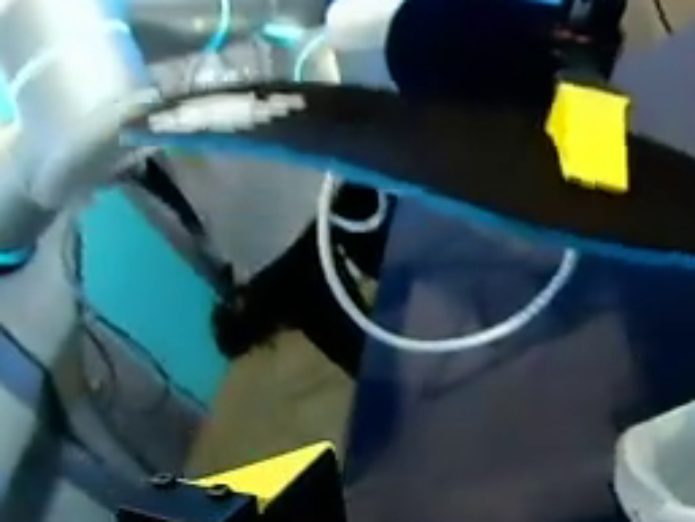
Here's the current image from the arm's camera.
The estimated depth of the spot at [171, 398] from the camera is 2.50 m.
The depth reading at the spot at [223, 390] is 2.68 m.
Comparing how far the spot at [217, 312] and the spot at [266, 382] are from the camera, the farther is the spot at [217, 312].
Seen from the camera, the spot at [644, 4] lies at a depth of 1.68 m.
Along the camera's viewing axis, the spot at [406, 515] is 0.49 m out.
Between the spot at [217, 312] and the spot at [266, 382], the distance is 0.58 m.
